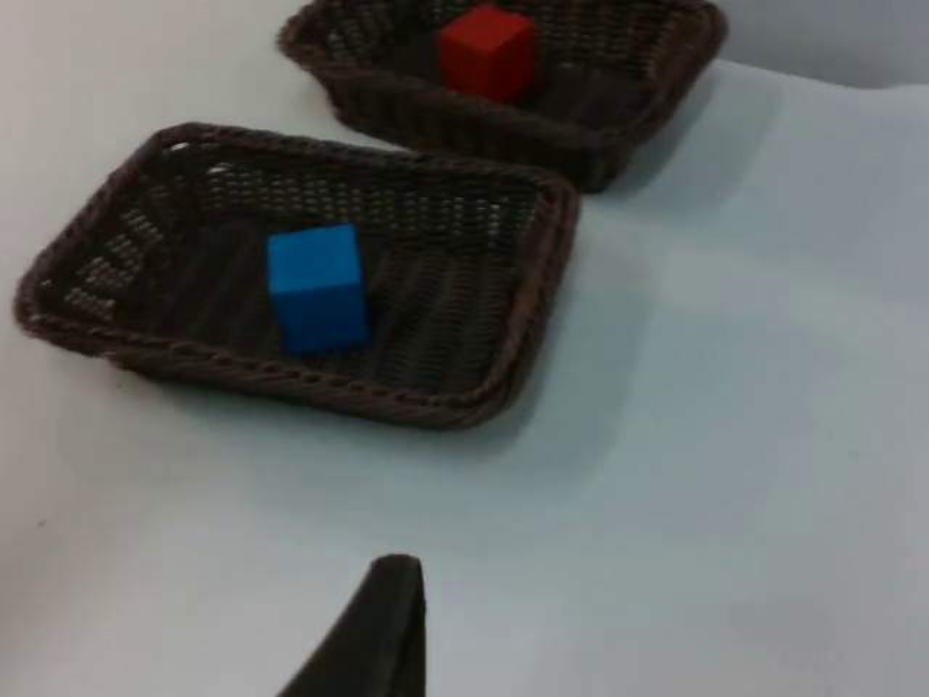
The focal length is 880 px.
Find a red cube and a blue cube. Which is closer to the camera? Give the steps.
Red cube: pixel (488, 44), depth ≈ 62.2 cm
Blue cube: pixel (314, 265), depth ≈ 48.9 cm
Compare the depths: 48.9 < 62.2
Closer: blue cube
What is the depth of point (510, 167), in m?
0.533
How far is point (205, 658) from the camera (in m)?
0.410
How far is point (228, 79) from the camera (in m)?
0.745
